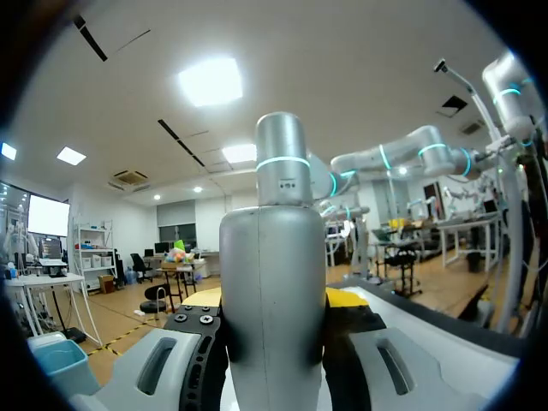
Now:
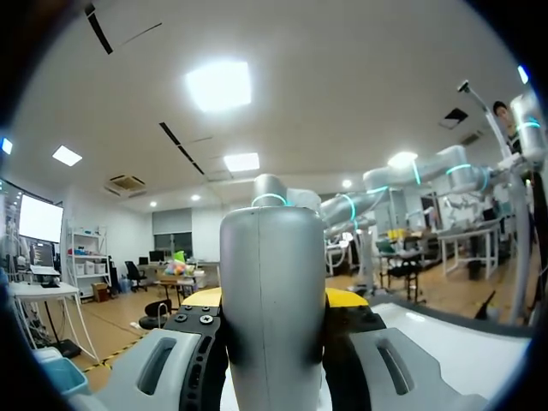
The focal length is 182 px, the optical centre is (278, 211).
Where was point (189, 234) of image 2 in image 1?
[193, 225]
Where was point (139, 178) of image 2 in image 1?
[142, 173]
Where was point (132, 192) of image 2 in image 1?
[136, 186]
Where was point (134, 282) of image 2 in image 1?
[140, 274]
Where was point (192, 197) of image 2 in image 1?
[194, 189]
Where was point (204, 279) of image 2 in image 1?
[205, 267]
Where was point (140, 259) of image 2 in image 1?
[146, 251]
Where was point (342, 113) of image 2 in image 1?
[334, 102]
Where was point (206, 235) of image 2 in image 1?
[210, 226]
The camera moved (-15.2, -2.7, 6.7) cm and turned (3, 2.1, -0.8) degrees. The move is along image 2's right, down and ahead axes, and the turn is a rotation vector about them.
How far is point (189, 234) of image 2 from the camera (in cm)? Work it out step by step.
In image 1: (193, 225)
Lens distortion: too large to triangulate
Depth by eye ≈ 479.4 cm
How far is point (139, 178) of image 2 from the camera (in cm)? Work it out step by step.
In image 1: (142, 173)
Lens distortion: too large to triangulate
Depth by eye ≈ 289.5 cm
